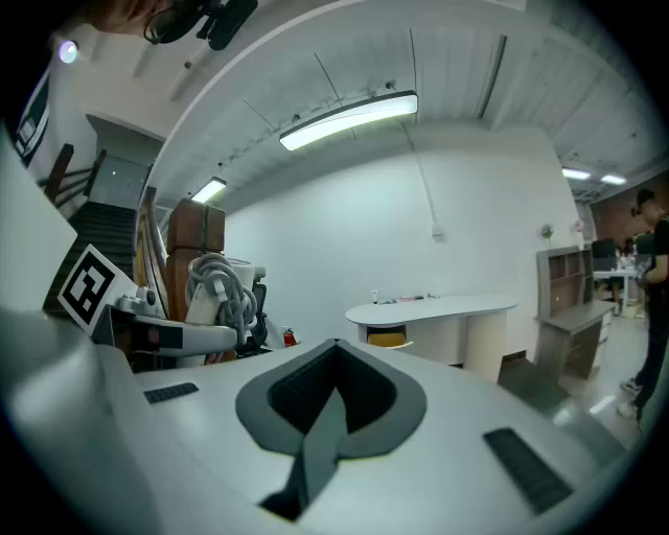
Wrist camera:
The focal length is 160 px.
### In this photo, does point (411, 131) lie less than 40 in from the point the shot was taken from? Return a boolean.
false

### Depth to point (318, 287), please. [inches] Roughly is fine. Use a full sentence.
The camera is separated from point (318, 287) by 62 in.

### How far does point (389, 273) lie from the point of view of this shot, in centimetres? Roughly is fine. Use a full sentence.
Measured from the camera, point (389, 273) is 134 cm away.

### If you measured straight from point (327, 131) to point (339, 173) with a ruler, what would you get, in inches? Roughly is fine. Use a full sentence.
Point (327, 131) and point (339, 173) are 20 in apart.

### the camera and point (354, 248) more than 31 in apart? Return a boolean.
true

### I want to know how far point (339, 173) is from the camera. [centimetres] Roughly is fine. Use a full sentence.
Point (339, 173) appears at a camera distance of 155 cm.

